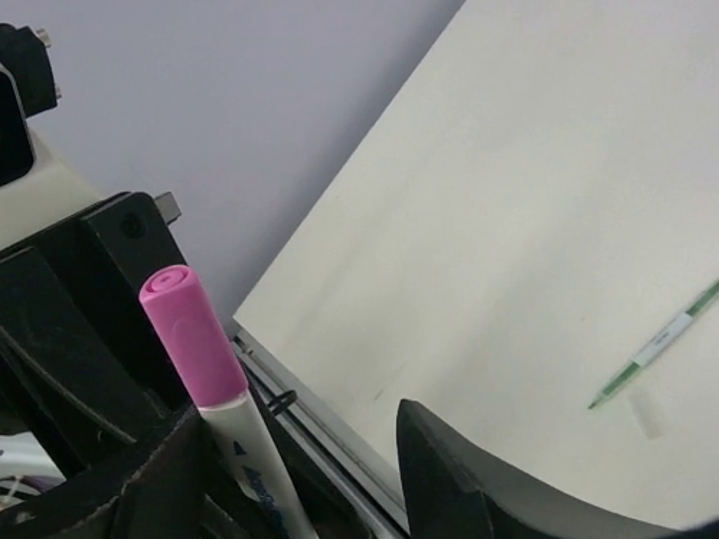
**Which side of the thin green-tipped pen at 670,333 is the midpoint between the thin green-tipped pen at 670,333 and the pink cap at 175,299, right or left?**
left

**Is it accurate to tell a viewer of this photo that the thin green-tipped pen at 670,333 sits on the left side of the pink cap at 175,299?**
no

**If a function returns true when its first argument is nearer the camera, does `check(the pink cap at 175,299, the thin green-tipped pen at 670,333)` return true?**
yes

